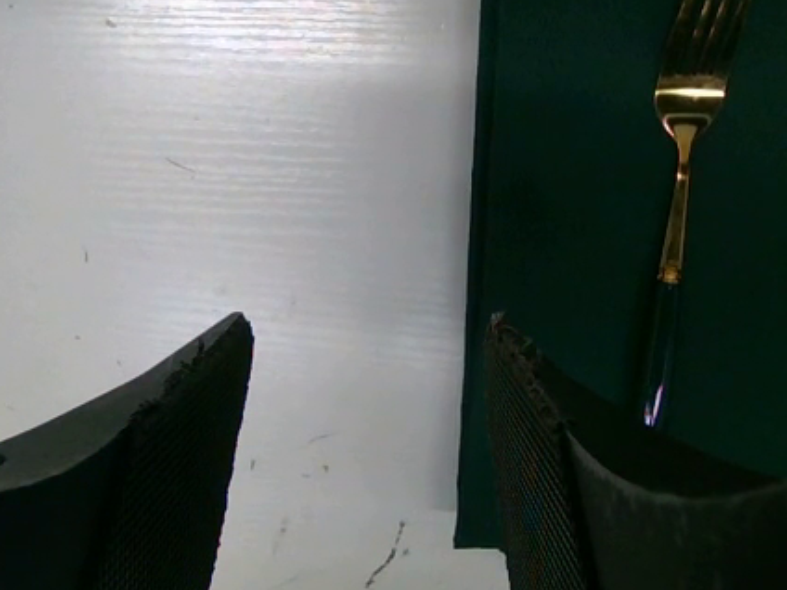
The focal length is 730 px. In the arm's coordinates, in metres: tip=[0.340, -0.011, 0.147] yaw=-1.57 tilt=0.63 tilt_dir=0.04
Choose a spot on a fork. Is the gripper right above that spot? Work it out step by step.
Fork: pixel (708, 28)
Where the gripper would land: (388, 200)
Offset right in the picture ≈ 0.110 m
Offset up in the picture ≈ 0.063 m
Picture right, in the arm's axes = (cos(yaw), sin(yaw)) = (cos(-1.57), sin(-1.57)) = (0.001, -1.000)
Picture up, in the arm's axes = (-sin(yaw), cos(yaw)) = (1.000, 0.001)
Move = offset right · picture right + offset up · picture up = 0.110 · (0.001, -1.000) + 0.063 · (1.000, 0.001) = (0.063, -0.110) m
New position = tip + move = (0.340, -0.011) + (0.063, -0.110) = (0.403, -0.121) m
Distance to move = √(0.063² + (-0.110)²) = 0.127 m
Lined up (within 0.02 m)? 0.127 ≥ 0.02, so no
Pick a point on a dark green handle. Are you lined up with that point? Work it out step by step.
Dark green handle: pixel (661, 347)
Where the gripper would land: (388, 200)
Offset right in the picture ≈ 0.106 m
Offset up in the picture ≈ -0.055 m
Picture right, in the arm's axes = (cos(yaw), sin(yaw)) = (cos(-1.57), sin(-1.57)) = (0.001, -1.000)
Picture up, in the arm's axes = (-sin(yaw), cos(yaw)) = (1.000, 0.001)
Move = offset right · picture right + offset up · picture up = 0.106 · (0.001, -1.000) + (-0.055) · (1.000, 0.001) = (-0.055, -0.106) m
New position = tip + move = (0.340, -0.011) + (-0.055, -0.106) = (0.285, -0.117) m
Distance to move = √((-0.055)² + (-0.106)²) = 0.119 m
Lined up (within 0.02 m)? 0.119 ≥ 0.02, so no
